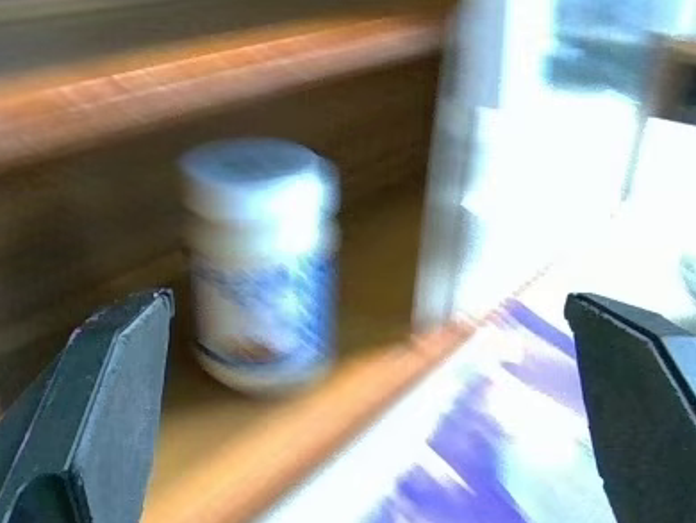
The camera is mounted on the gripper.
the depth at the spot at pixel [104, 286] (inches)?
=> ~14.2 in
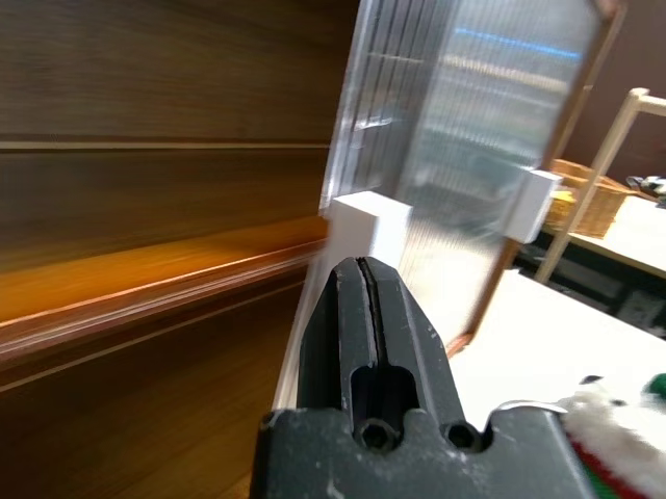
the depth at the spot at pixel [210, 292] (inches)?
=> ~4.9 in
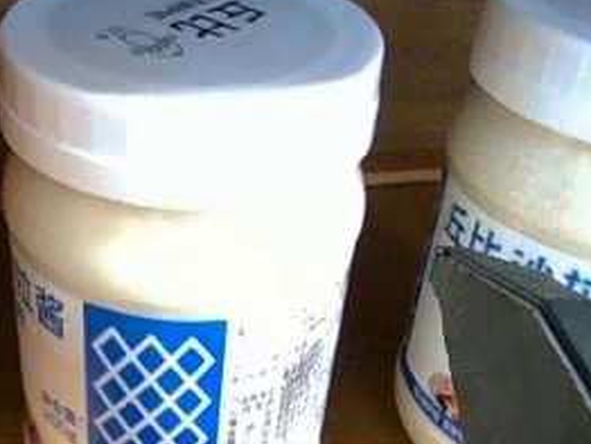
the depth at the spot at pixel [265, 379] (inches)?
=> ~5.7 in
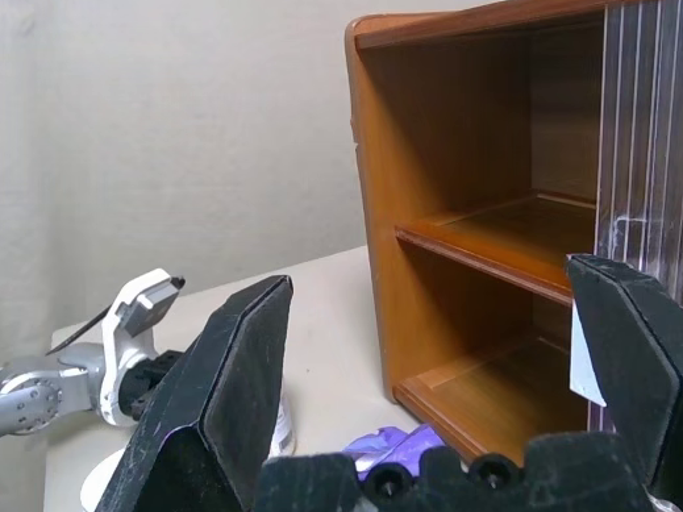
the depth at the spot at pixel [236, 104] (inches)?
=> ~31.0 in
